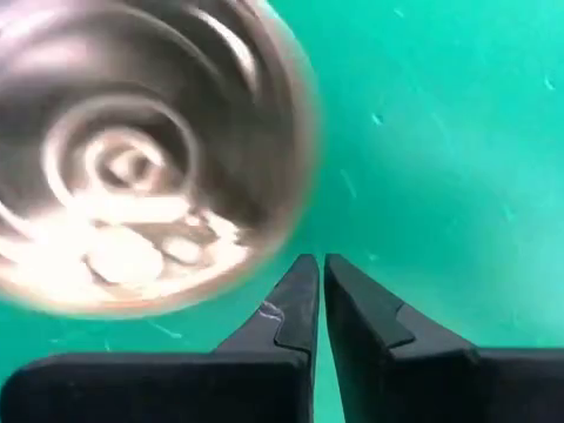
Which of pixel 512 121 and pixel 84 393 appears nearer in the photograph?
pixel 84 393

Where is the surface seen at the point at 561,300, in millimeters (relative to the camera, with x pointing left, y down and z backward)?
(-100, 32, -134)

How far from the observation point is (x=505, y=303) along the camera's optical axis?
13.7cm

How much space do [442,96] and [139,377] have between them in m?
0.129

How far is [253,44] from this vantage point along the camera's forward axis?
0.117 m

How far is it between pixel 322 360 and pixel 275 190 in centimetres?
7.0

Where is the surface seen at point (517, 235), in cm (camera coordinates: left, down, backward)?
(-8.4, 0.9, -13.3)

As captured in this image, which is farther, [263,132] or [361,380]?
[263,132]

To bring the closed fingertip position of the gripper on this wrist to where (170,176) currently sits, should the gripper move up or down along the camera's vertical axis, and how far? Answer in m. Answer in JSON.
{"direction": "up", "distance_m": 0.029}

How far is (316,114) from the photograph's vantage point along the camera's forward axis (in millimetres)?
131

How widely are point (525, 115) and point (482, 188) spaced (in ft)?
0.092

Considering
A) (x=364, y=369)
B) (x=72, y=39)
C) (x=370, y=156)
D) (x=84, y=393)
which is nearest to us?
(x=84, y=393)

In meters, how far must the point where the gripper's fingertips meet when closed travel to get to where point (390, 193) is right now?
0.045

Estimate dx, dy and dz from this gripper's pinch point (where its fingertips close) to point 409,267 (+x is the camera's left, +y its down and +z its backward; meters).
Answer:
(-0.034, 0.003, -0.031)

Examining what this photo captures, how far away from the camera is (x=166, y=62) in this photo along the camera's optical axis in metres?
0.115

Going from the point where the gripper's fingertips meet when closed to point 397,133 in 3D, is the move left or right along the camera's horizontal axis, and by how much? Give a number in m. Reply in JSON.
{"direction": "right", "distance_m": 0.028}

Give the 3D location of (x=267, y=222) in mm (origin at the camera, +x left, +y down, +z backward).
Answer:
(5, 4, -136)

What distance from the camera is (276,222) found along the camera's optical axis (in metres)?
0.137

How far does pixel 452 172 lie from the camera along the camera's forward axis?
5.24 inches

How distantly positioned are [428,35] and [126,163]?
4.30 inches

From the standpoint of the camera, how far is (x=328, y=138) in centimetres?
13.5

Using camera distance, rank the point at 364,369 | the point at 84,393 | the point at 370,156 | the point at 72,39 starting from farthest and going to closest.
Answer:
the point at 370,156 > the point at 72,39 > the point at 364,369 > the point at 84,393

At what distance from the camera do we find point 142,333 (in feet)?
0.498

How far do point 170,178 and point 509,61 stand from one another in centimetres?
12.0

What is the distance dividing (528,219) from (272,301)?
0.347 feet

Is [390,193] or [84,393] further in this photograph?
[390,193]

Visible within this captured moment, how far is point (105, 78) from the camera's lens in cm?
11.5
